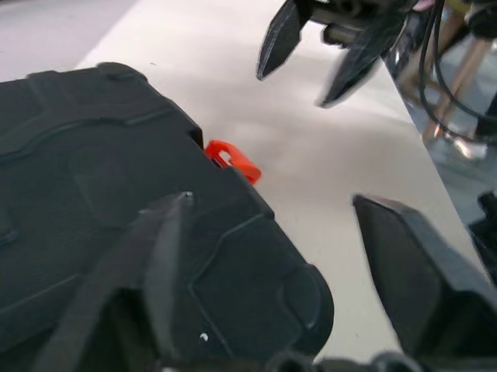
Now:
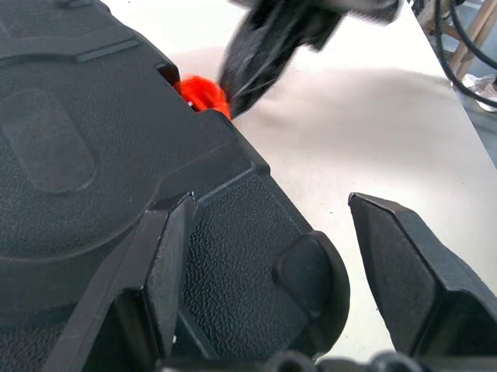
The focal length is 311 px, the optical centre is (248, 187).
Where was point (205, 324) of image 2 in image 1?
[226, 329]
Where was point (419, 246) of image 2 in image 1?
on the gripper
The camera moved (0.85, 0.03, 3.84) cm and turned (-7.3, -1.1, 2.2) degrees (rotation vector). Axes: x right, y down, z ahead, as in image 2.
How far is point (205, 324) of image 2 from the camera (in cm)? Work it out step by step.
Same point in image 1: (226, 329)
Lens distortion: small
Corrected for the turn = (226, 329) rotated by (7.3, 1.1, -2.2) degrees = (237, 284)
Disparity in y = 284 - 324 = -40 px
Pixels from centre = 284 - 187 = 97 px
Depth = (focal length · move down - pixels from centre · move ahead) / disparity = (311 · 0.03 - 97 · 3.84) / (-40) = (9.33 - 372.48) / (-40) = -363.15 / (-40) = 9.1 cm
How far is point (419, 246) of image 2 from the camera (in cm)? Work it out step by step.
Same point in image 1: it moves with the camera, so can't triangulate
Estimated depth ≈ 6.9 cm
